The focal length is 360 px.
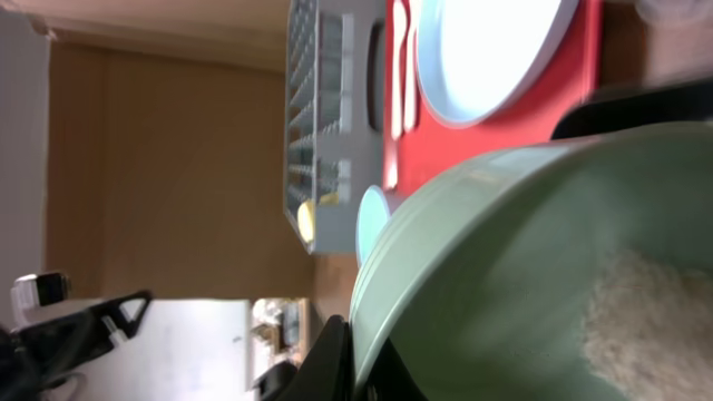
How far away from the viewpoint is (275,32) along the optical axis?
40.04 inches

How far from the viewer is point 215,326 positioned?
242.2 centimetres

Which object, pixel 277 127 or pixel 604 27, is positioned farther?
pixel 277 127

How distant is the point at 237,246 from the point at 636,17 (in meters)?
1.050

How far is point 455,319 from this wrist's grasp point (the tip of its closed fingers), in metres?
0.044

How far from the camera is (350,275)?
695 mm

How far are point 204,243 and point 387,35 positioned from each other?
33.15 inches

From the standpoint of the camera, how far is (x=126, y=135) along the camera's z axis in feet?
3.310

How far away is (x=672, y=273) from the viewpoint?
114 millimetres

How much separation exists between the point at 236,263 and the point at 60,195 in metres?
0.507

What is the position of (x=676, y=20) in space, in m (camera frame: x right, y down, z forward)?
(0.137, -0.076, 0.152)

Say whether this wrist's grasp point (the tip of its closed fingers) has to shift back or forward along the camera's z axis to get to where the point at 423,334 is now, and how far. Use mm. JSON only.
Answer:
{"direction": "forward", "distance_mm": 22}

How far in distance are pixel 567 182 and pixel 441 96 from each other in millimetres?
236

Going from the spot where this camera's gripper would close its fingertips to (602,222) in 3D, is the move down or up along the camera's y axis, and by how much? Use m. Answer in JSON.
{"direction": "up", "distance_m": 0.028}

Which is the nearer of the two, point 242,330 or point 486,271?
point 486,271

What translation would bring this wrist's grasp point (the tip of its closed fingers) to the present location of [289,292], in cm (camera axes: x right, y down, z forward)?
(-19.7, 25.1, 101.6)

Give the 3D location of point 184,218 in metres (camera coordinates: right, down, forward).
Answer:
(-0.490, 0.057, 1.045)

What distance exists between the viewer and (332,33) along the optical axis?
46.3 centimetres

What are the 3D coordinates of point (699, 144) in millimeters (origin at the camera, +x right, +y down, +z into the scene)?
(83, -13, 86)

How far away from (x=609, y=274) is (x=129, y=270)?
3.829 ft

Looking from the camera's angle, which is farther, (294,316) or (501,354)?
(294,316)

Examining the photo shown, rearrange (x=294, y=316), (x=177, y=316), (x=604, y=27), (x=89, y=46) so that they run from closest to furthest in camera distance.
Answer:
(x=604, y=27) → (x=89, y=46) → (x=294, y=316) → (x=177, y=316)

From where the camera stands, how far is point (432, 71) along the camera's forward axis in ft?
1.115

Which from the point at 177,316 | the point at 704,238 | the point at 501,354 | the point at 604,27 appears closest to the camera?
the point at 704,238

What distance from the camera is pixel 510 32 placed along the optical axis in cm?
24.8

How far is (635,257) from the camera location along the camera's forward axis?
0.385 feet
